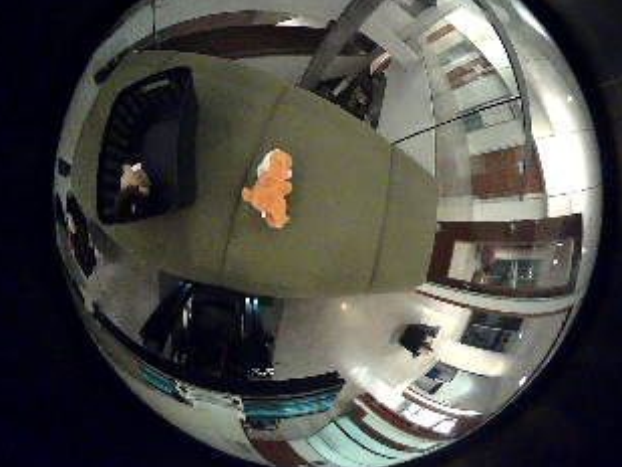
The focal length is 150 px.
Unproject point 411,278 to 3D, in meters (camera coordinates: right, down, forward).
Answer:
(0.580, 0.298, 0.780)

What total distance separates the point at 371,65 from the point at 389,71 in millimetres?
762

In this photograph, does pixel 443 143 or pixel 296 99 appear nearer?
pixel 296 99

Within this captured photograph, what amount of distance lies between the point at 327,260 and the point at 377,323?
134.0 centimetres

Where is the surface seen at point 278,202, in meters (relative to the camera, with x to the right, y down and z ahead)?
(-0.081, -0.075, 0.365)

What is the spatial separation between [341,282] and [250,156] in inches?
21.47

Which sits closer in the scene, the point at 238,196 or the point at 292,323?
the point at 238,196

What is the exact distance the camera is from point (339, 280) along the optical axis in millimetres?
575

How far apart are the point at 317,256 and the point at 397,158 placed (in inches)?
24.60

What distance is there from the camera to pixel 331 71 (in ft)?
10.09

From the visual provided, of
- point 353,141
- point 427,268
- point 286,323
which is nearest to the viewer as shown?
point 353,141

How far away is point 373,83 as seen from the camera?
331.9 centimetres

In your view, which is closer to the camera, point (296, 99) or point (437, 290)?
point (296, 99)

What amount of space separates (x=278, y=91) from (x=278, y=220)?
456 millimetres

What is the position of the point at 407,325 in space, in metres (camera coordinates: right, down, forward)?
(1.219, 1.308, 1.655)

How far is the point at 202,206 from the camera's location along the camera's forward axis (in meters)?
0.37

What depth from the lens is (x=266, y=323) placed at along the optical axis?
23.78 inches

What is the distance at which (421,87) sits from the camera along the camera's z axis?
5.691 ft

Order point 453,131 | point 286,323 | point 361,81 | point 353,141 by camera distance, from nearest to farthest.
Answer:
point 353,141
point 286,323
point 453,131
point 361,81

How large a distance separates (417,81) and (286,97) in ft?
14.20

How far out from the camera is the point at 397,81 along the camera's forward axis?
2436 mm

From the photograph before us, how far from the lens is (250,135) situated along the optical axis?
380 millimetres

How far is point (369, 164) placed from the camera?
55.5 centimetres
